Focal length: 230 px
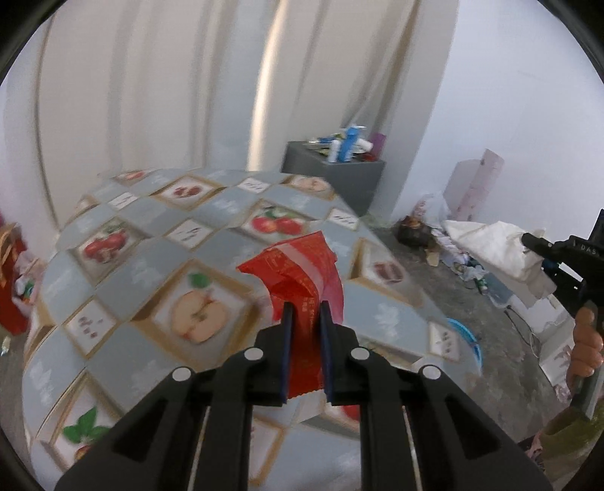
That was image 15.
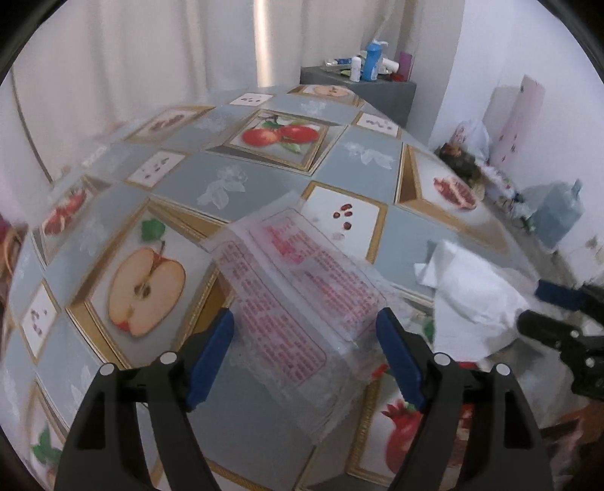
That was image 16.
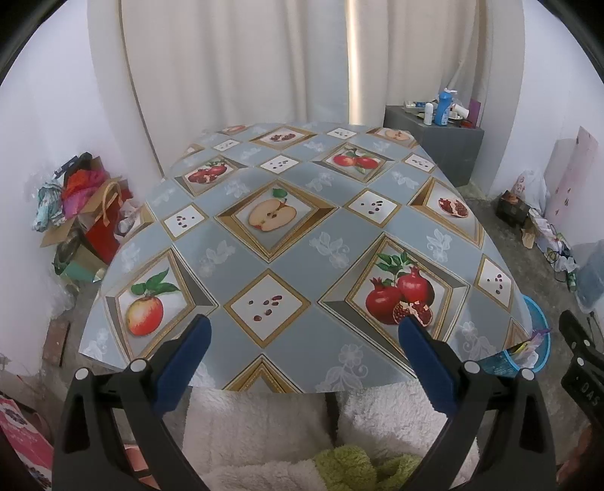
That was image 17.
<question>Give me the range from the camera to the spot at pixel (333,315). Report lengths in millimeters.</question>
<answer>224 millimeters</answer>
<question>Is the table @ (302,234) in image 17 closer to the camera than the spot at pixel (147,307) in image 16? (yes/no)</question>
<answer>no</answer>
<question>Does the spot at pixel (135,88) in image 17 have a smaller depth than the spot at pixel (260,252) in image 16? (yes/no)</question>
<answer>no</answer>
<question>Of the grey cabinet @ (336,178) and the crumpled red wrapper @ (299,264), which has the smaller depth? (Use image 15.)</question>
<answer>the crumpled red wrapper</answer>
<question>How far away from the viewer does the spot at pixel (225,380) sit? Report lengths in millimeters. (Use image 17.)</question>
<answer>185 millimeters</answer>
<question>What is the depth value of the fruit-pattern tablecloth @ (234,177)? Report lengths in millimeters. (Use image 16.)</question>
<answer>198 millimeters</answer>
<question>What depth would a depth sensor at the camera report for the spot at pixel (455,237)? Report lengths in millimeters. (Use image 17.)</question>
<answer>279 millimeters</answer>
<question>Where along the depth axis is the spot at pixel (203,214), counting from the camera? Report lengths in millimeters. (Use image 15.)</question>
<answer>389 millimeters</answer>
